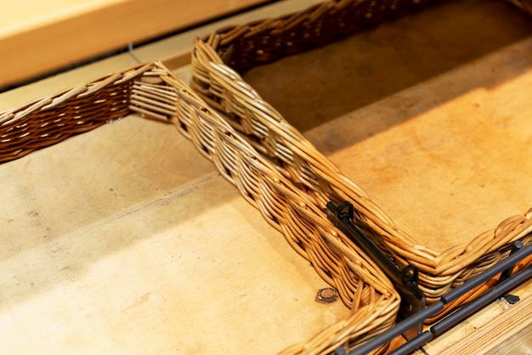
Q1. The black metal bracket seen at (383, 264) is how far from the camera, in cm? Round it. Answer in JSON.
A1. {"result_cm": 117}

